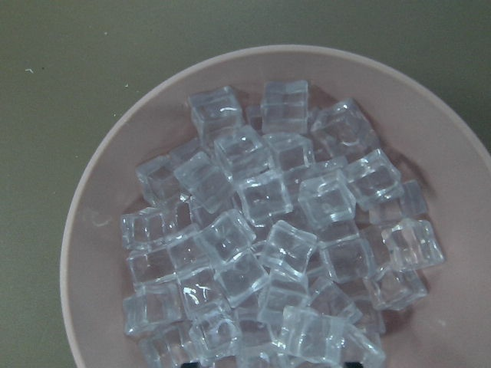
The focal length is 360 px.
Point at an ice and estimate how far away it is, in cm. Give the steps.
Location: (285, 99)
Opposite edges: (284, 82), (284, 131)
Size in pixels = 131 - 82 = 49 px
True size ≈ 2.5 cm
Depth = focal length * true size / size in pixels = 360 * 2.5 / 49 = 18.4 cm
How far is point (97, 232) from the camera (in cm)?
17.9
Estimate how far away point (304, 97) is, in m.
0.18
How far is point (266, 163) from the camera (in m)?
0.19
